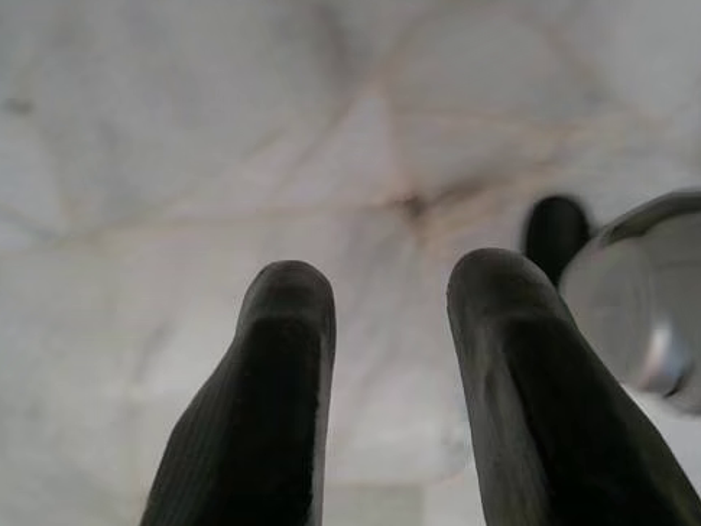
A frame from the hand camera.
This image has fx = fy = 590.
viewer distance to the spot at pixel (123, 182): 65.7 cm
the spot at pixel (573, 153) distance to camera: 60.2 cm
est. distance the spot at pixel (573, 153) to the spot at pixel (205, 221): 39.7 cm
distance camera to the spot at pixel (205, 221): 65.1 cm
the spot at pixel (419, 146) → the spot at pixel (311, 133) length: 11.6 cm
camera range to the spot at pixel (311, 133): 62.9 cm
distance the spot at pixel (123, 182) to the spot at pixel (164, 192): 4.9 cm
